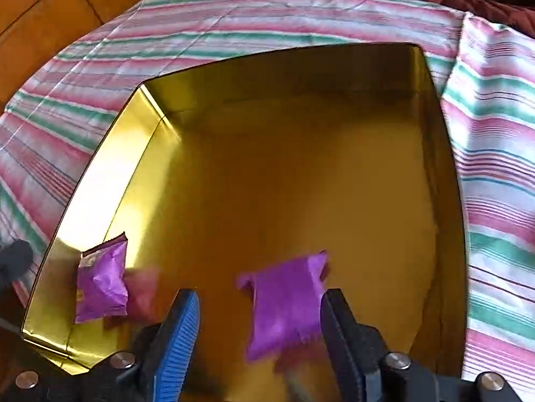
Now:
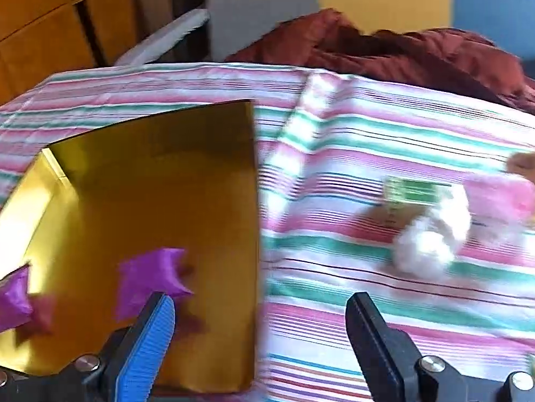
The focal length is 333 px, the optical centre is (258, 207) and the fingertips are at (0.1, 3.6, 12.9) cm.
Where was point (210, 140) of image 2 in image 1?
[352, 86]
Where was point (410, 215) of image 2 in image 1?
out of view
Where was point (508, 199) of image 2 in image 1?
out of view
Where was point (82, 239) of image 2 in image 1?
[188, 197]
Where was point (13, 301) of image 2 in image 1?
[105, 288]
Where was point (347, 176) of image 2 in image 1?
[521, 159]
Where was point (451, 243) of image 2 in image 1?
out of view
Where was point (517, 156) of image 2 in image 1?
out of view
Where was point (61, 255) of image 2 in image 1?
[161, 216]
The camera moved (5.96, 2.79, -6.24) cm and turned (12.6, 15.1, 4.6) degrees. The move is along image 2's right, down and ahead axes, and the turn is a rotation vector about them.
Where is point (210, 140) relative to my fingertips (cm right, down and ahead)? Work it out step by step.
Same point in image 1: (352, 86)
Lens distortion: too large to triangulate
Depth by eye ≈ 36.3 cm
Right of the camera ≈ -5.4 cm
Down from the camera ≈ -7.4 cm
From the fingertips = (right, down, depth) − fingertips = (-5.4, -7.4, 36.3) − (0.1, 3.6, 12.9) = (-5.5, -11.0, 23.4) cm
Is that point where the fingertips would close? no
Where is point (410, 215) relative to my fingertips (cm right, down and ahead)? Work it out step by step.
Same point in image 1: out of view, so can't triangulate
Depth by eye ≈ 24.5 cm
Right of the camera ≈ 12.1 cm
Down from the camera ≈ 0.6 cm
From the fingertips = (right, down, depth) − fingertips = (12.1, 0.6, 24.5) − (0.1, 3.6, 12.9) = (12.0, -3.0, 11.6) cm
Is that point where the fingertips would close? no
